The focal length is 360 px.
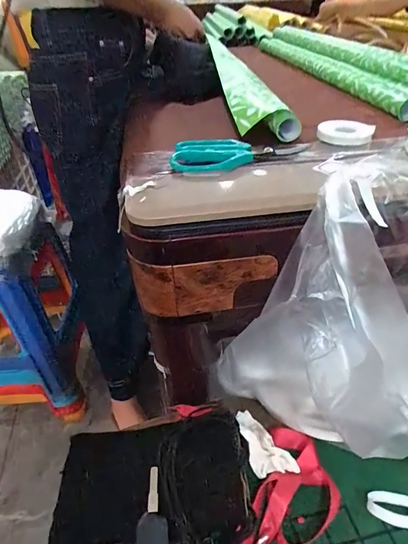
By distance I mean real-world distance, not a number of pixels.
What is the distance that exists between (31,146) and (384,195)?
1.702 m

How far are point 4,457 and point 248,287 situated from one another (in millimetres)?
897

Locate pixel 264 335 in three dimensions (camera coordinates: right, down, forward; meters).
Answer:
(0.059, 0.062, 0.351)

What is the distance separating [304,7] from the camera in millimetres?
1647

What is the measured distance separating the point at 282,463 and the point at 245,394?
0.085m

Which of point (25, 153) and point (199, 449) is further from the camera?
point (25, 153)

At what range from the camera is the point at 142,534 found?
0.326 m

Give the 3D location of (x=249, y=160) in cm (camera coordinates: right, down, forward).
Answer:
(4.7, -11.6, 37.3)

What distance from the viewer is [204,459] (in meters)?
0.366

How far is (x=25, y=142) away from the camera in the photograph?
1.551 m

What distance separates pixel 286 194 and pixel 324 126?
146 millimetres

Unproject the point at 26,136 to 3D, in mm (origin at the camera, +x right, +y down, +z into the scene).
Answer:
(-752, -574, 1518)

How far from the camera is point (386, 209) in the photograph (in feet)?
1.079

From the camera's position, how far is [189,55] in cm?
61.2

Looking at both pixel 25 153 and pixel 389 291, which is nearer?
pixel 389 291

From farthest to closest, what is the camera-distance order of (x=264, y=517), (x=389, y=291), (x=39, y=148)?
1. (x=39, y=148)
2. (x=264, y=517)
3. (x=389, y=291)

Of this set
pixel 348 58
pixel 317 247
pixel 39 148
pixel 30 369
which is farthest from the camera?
pixel 39 148

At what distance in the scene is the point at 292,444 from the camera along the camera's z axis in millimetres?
408

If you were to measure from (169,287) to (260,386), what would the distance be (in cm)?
14.8

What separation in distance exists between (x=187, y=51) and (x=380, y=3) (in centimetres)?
103.7

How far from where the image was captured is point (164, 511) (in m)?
0.339

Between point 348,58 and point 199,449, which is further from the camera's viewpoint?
point 348,58

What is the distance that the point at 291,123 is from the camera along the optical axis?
1.372ft
